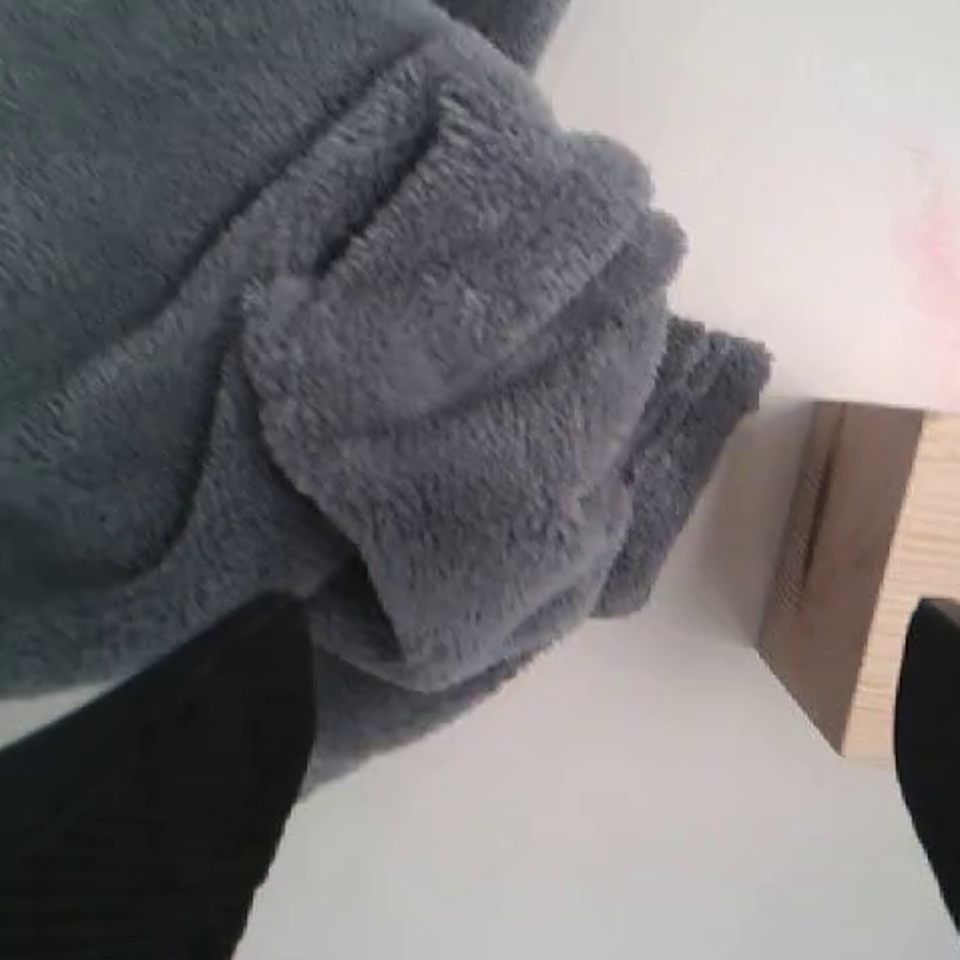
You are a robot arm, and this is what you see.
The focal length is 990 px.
The towel at (318, 330) is positioned to the gripper's left.
On the wrist cam picture, the towel at (318, 330) is away from where the fingers aim, vertically, by 3 cm up.
